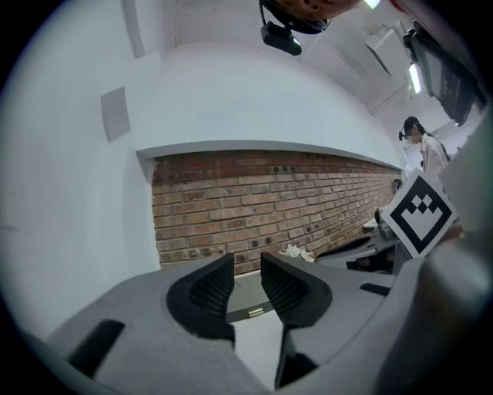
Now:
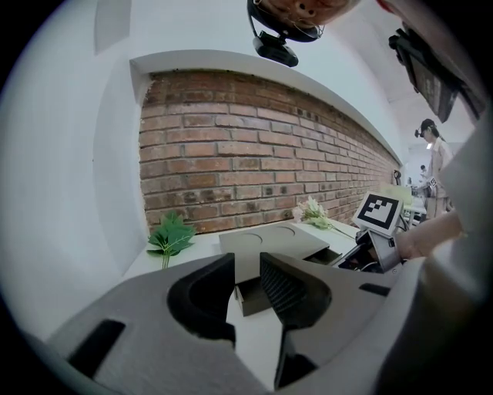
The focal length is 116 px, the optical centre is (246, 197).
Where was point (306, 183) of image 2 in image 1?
[290, 230]
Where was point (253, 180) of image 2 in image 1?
[240, 237]
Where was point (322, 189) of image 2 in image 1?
[307, 231]
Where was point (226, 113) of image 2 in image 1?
[214, 186]
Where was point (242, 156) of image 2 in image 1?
[229, 220]
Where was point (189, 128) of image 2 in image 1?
[188, 202]
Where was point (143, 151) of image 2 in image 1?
[156, 220]
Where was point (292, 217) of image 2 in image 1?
hidden
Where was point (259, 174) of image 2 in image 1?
[244, 231]
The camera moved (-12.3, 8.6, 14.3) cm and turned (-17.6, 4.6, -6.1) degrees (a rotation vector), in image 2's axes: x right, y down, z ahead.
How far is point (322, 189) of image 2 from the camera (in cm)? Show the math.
Match in image 1: (307, 231)
Lens distortion: too large to triangulate
Depth by eye ≈ 61.9 cm
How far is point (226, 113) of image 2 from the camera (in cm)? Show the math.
Match in image 1: (214, 186)
Lens distortion: too large to triangulate
Depth by eye ≈ 40.8 cm
